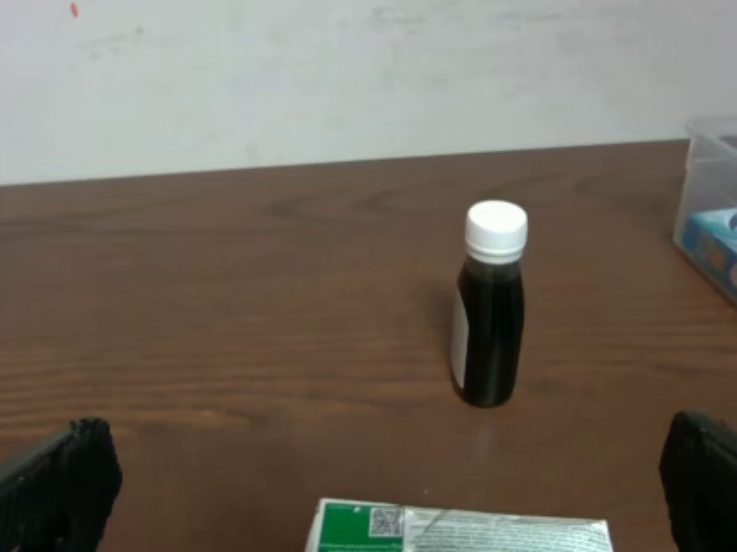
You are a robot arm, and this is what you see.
Which of the gripper's sides, left or right, faces away from the bottle at (x=491, y=295) from the wrist camera's view?

Left

To set a cup down right next to the bottle at (x=491, y=295), which side of the image should it go on, left or right?

Right

